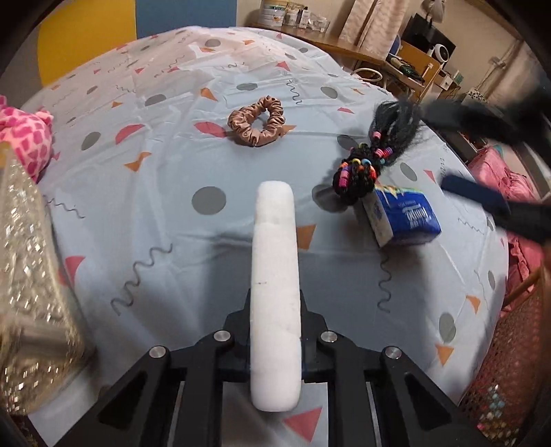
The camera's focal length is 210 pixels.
If an outpainting tool extended the scene outward past the blue tissue pack, away from the white foam sponge, which border would grow, left or right? right
To pan the camera from the brown satin scrunchie toward the blue tissue pack, which way should it turn, left or right? right
After exchanging the positions of the blue tissue pack and the white foam sponge, would the camera see the white foam sponge as the nearer of the two? no
If the image is read out row by row starting from the top, is the brown satin scrunchie reached before the white foam sponge? yes
Measuring distance in pixels from the image's bottom edge, which of the brown satin scrunchie or the white foam sponge is closer? the white foam sponge
